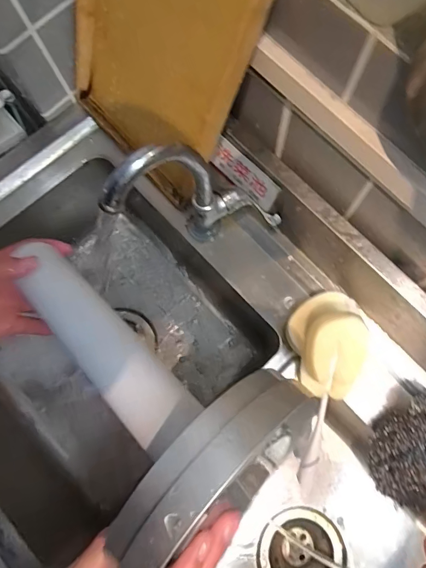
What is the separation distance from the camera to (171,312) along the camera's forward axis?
594 mm

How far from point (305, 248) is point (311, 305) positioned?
65mm

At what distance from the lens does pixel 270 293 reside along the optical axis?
1.479 ft

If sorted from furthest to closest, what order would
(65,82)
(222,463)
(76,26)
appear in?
(65,82) → (76,26) → (222,463)

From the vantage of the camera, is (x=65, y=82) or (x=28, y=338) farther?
(x=28, y=338)

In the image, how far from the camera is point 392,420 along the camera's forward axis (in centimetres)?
39.0

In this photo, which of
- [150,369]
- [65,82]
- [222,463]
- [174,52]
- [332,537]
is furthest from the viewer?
[332,537]

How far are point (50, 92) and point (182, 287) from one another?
29.6 centimetres

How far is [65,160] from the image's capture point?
0.49 m

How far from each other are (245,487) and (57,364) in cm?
38.1

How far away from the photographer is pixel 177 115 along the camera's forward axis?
0.39 m

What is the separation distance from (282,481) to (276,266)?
0.948 feet

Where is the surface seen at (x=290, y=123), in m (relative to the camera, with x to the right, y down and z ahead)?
(0.074, -0.152, 0.372)

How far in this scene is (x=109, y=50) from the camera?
0.42m

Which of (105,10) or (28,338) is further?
(28,338)

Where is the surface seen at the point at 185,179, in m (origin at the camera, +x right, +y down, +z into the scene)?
(-0.029, -0.116, 0.440)

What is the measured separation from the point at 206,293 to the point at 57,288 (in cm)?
25.6

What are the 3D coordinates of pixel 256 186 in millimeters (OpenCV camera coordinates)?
(49, -108, 437)

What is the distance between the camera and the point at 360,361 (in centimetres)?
38.9

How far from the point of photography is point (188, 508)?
202mm

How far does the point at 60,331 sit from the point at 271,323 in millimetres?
215

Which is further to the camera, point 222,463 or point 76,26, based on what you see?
point 76,26

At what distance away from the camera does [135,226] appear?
0.62m
